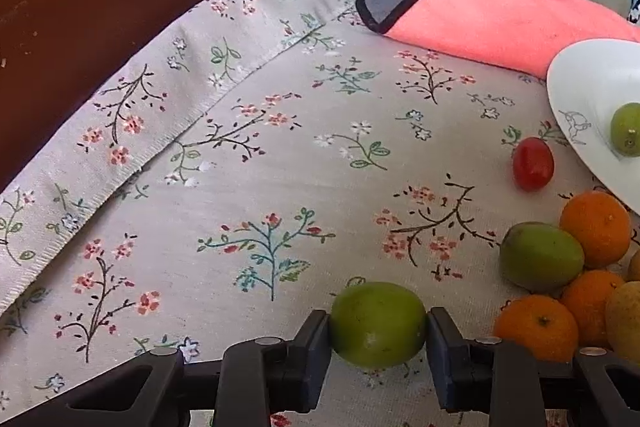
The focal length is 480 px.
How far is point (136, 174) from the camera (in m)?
0.22
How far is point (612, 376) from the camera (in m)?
0.09
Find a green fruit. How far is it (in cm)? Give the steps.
Position in the image: (378, 324)
Opposite edges: (377, 281), (377, 370)
Apparent size = 370 − 281 = 89 px
Real size ≈ 2.8 cm
Depth = focal length × real size / apparent size = 480 × 2.8 / 89 = 15.1 cm
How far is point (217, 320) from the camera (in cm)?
17.5
